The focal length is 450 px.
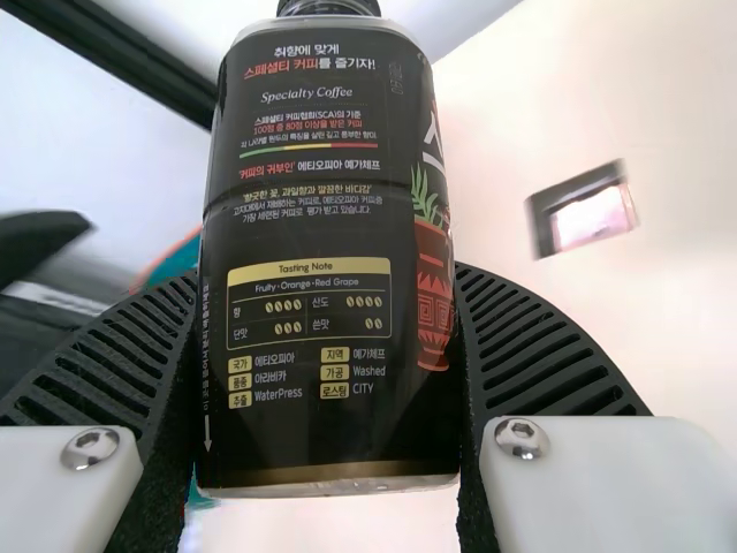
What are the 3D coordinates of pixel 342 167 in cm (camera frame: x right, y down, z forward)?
(-0.6, -2.2, 9.2)

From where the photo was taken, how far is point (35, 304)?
1017 millimetres

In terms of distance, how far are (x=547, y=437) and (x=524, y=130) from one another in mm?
329

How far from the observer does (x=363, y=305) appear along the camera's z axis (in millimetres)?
86

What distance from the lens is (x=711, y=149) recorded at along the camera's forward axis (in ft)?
0.81

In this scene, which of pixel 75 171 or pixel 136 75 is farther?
pixel 75 171

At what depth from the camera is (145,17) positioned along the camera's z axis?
1.587 ft

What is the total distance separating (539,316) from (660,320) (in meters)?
0.19

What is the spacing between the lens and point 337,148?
9.4 cm

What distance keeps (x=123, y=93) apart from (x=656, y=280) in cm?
62.2

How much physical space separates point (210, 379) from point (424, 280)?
0.154ft

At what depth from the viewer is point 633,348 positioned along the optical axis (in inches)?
9.58

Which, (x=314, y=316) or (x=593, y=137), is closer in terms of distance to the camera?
(x=314, y=316)

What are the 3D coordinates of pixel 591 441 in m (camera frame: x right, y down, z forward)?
(0.031, 0.023, 0.062)

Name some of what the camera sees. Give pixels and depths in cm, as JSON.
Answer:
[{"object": "coffee bottle", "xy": [328, 252], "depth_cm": 8.8}]

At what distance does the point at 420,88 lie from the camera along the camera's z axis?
0.10m

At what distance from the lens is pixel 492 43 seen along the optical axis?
0.41 m

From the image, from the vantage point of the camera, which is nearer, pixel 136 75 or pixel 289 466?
pixel 289 466
